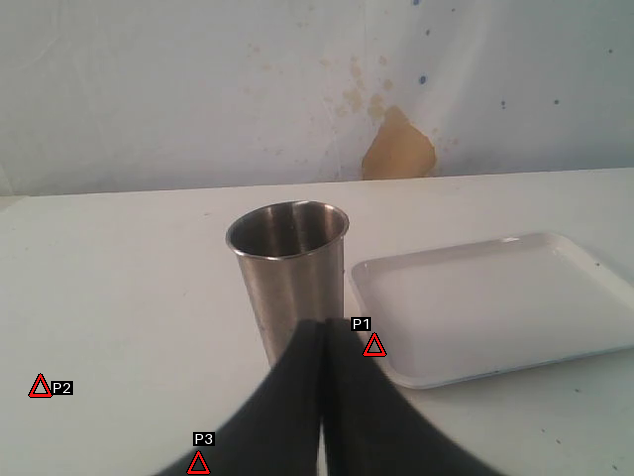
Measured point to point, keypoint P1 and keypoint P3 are 33.2 centimeters apart.
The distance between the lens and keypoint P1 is 38.0 centimeters.
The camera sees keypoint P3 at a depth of 6.2 centimeters.
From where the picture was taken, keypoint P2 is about 38.0 centimeters away.
